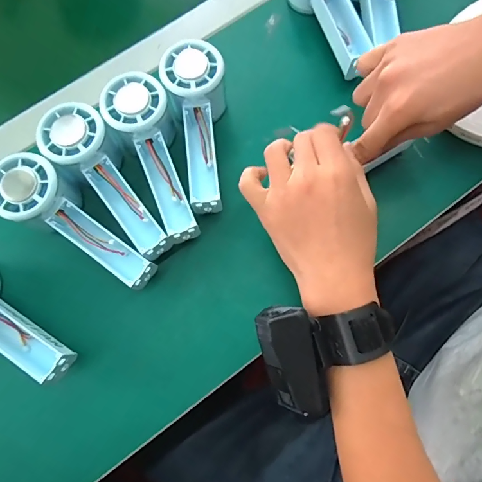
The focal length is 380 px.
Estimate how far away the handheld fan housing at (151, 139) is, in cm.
34.7
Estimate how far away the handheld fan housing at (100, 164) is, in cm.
33.7
